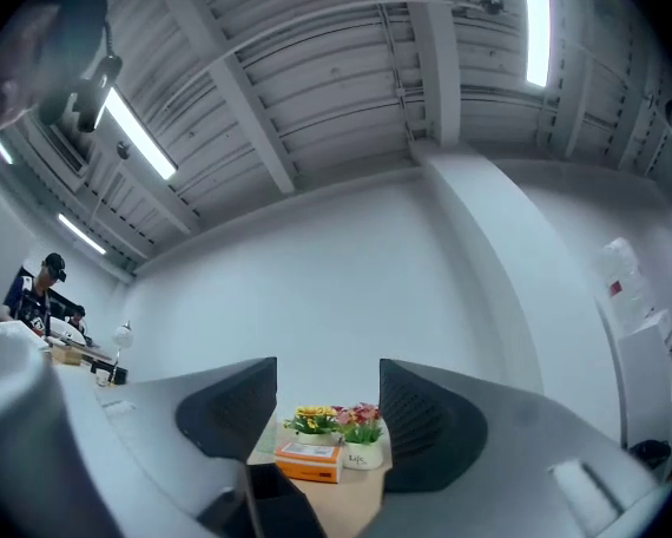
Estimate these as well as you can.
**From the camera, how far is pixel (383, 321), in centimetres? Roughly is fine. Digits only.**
95

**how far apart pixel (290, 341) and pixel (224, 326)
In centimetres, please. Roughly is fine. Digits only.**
65

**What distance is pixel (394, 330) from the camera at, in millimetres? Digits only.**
910

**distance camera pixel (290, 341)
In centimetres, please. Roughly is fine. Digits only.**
105

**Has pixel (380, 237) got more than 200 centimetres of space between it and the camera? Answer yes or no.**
No.

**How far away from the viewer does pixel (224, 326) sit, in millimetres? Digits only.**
1260

